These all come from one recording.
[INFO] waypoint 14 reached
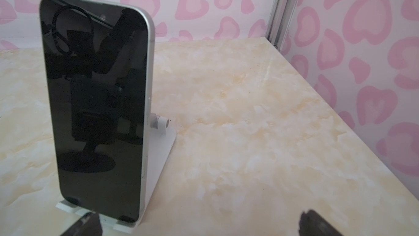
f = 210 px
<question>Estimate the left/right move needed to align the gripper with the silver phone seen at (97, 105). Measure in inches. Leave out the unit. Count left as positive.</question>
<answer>2.5</answer>
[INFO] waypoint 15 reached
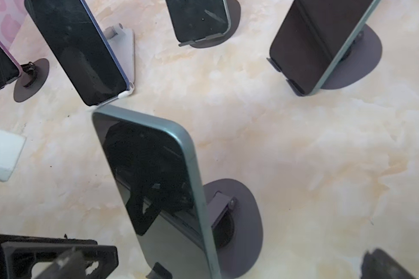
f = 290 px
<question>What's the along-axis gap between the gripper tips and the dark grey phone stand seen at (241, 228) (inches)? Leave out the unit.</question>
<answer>4.9</answer>
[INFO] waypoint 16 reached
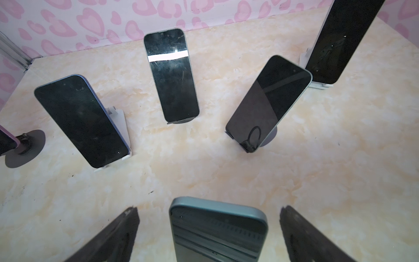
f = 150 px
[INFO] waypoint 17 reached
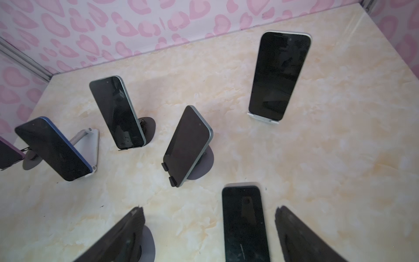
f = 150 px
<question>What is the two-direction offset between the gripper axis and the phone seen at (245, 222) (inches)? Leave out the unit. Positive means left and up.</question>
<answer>[-2.5, -6.1]</answer>
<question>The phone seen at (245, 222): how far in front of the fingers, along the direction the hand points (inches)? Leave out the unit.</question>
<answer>3.8</answer>
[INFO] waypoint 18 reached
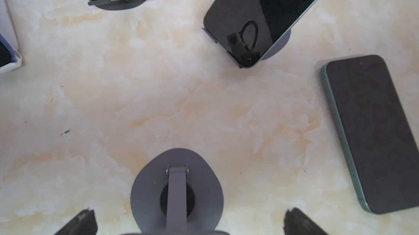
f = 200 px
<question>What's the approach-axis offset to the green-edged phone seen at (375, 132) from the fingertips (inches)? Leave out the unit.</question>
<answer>4.1</answer>
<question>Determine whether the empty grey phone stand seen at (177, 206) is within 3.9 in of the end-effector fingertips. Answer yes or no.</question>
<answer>yes</answer>
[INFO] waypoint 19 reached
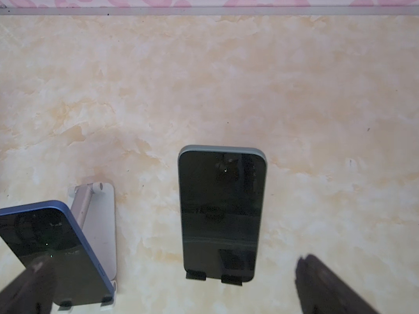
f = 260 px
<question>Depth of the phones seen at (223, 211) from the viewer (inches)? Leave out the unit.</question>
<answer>9.1</answer>
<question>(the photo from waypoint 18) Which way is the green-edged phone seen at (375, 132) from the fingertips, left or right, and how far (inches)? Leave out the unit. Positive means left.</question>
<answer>-7.5</answer>
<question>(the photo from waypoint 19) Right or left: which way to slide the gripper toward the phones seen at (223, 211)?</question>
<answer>right</answer>
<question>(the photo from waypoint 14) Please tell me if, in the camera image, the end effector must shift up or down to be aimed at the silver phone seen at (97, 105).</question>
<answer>up</answer>
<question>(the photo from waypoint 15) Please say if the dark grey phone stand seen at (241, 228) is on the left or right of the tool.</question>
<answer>right</answer>
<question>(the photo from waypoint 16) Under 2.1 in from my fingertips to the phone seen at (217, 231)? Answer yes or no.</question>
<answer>yes</answer>
